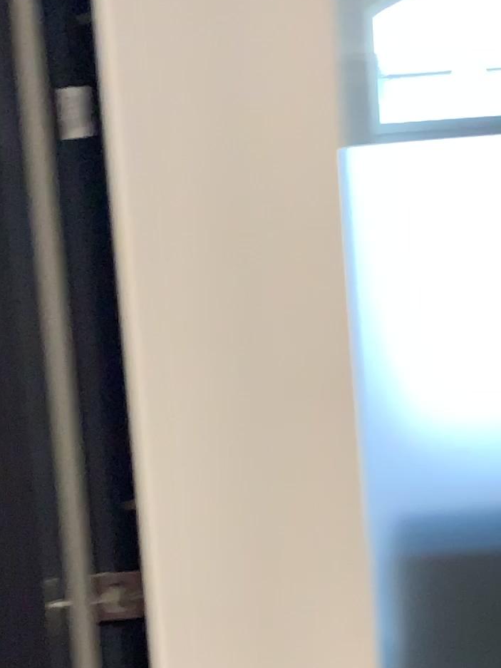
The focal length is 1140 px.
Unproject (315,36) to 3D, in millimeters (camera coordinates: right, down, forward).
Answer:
(69, -314, 1258)

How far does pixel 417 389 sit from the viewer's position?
166cm

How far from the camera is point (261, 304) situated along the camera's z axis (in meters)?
1.23

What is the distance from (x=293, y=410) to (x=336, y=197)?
1.62 ft

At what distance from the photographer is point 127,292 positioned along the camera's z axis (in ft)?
4.02

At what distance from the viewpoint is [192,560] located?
4.01ft

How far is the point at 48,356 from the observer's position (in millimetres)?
1226

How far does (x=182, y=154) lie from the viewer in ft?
4.06

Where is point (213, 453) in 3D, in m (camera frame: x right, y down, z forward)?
(-0.04, 0.13, 1.23)

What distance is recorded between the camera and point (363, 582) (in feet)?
4.05

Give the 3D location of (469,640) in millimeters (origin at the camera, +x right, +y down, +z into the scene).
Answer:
(326, 453, 1648)

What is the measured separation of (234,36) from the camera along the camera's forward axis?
1247 millimetres

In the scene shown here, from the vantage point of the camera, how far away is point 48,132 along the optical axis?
124 centimetres
